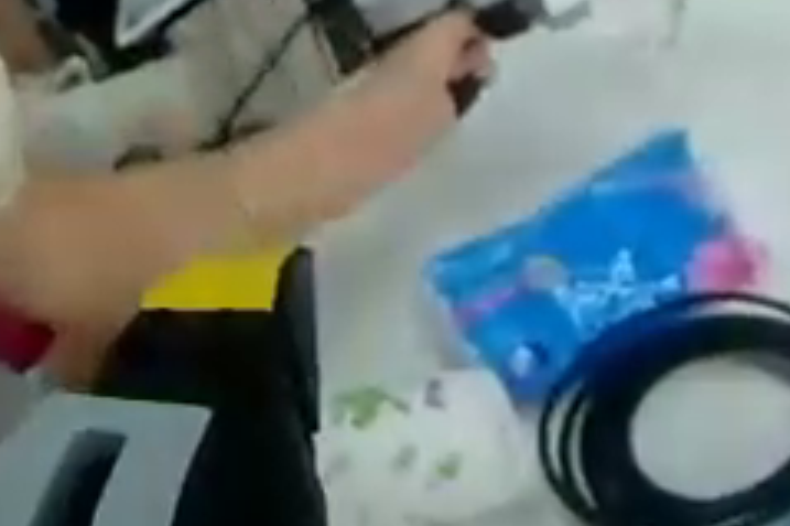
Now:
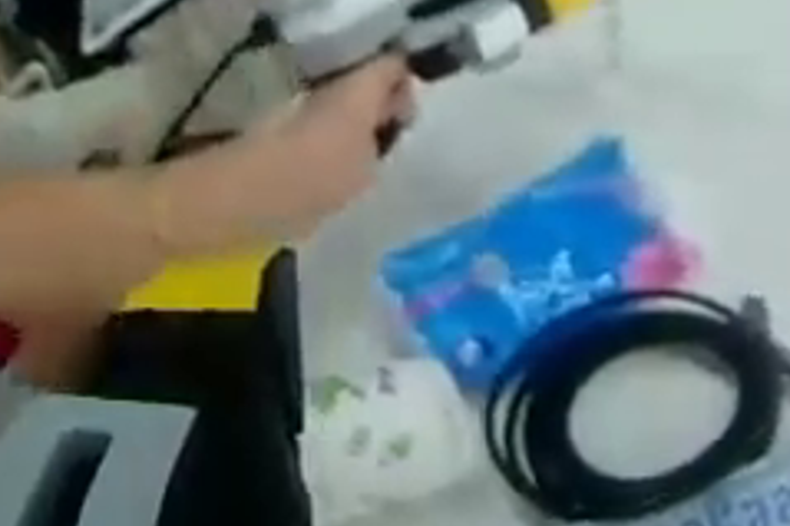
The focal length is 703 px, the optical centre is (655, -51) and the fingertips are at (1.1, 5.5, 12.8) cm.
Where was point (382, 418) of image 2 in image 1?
[429, 436]
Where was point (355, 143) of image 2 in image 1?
[427, 102]
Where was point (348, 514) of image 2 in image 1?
out of view
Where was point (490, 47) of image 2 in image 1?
[557, 4]
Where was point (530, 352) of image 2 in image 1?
[588, 360]
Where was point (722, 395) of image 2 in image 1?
out of view
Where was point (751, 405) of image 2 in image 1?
out of view
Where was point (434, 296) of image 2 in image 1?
[485, 300]
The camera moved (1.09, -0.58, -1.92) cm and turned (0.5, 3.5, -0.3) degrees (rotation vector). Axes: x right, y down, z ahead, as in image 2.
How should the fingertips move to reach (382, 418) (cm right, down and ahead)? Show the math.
Match in image 1: (429, 436)
Lens distortion: too large to triangulate
Depth by eye ≈ 18.6 cm
Right of the camera ≈ -9.3 cm
Down from the camera ≈ 16.0 cm
From the fingertips = (right, down, depth) − fingertips = (-9.3, 16.0, 18.6) − (1.1, 5.5, 12.8) = (-10.4, 10.5, 5.8) cm
If I closed now, would that point be between the fingertips? no
